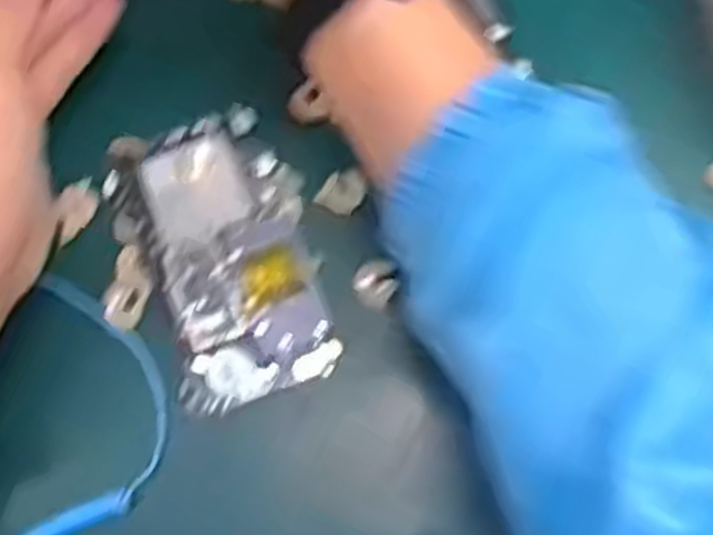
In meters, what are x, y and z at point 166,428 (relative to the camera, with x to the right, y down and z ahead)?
(-0.081, 0.068, 0.427)

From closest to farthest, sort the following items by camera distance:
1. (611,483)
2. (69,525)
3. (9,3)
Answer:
(611,483), (9,3), (69,525)

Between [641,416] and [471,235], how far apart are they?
76 mm

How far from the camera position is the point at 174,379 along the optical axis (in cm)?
43.1

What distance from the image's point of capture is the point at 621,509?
0.298 m

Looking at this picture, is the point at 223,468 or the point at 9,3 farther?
the point at 223,468

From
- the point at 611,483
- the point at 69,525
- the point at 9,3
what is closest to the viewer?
the point at 611,483

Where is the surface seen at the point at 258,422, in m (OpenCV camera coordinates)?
(-0.043, 0.065, 0.430)

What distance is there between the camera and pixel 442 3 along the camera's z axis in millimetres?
346

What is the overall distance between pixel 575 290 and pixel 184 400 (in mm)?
185

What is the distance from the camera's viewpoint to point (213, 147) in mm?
452

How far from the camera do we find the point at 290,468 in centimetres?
42.7

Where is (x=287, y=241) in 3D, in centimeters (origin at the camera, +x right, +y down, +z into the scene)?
(-3.1, -1.2, 44.3)

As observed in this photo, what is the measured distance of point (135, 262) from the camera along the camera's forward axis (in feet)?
1.457

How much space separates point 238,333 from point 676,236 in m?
0.189

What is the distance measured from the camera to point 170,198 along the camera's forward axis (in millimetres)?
444

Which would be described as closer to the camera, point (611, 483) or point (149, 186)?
point (611, 483)

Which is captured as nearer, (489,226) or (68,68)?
(489,226)

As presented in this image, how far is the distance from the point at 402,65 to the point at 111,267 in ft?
0.586

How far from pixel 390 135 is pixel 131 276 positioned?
0.505 feet

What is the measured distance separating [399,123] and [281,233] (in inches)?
4.51

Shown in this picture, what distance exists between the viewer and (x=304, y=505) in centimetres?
42.2

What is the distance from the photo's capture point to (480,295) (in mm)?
334
